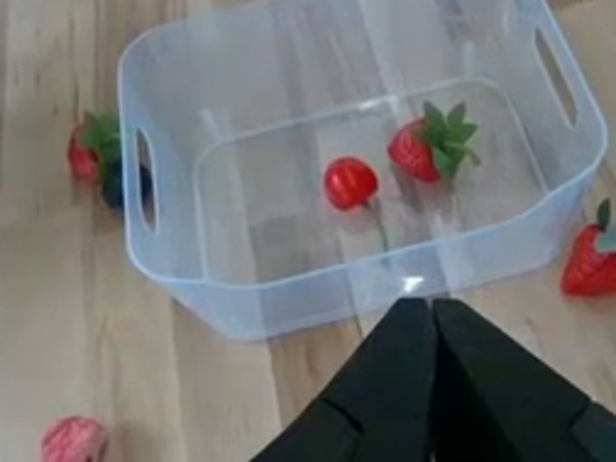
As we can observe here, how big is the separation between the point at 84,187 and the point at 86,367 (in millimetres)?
104

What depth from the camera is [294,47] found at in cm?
45.7

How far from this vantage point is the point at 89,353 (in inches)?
15.11

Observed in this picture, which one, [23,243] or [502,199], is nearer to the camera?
[502,199]

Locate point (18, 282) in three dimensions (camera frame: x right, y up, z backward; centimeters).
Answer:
(-14.5, -2.6, -41.2)

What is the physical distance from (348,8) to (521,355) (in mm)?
385

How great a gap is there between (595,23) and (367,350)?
0.391 m

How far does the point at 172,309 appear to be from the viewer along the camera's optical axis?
38.6 cm

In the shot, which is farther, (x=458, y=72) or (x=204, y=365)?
(x=458, y=72)

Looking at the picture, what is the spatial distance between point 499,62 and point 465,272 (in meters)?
0.136

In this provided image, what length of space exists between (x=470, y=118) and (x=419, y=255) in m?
0.115

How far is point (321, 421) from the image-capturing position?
0.071 meters

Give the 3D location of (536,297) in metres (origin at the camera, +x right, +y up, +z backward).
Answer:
(0.104, -0.030, -0.353)

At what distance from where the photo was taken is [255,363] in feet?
1.194

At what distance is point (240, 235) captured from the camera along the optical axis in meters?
0.400

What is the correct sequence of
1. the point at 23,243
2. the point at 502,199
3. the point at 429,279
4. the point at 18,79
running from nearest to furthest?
the point at 429,279, the point at 502,199, the point at 23,243, the point at 18,79

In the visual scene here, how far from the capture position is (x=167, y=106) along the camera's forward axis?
0.435m

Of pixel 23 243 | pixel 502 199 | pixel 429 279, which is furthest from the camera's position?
pixel 23 243

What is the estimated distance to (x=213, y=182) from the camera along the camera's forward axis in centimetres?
42.0

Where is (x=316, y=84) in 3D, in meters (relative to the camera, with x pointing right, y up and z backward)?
(0.006, 0.082, -0.441)

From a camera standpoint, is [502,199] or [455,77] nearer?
[502,199]

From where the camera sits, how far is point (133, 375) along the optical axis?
373mm

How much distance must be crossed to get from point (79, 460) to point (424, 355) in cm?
28.9
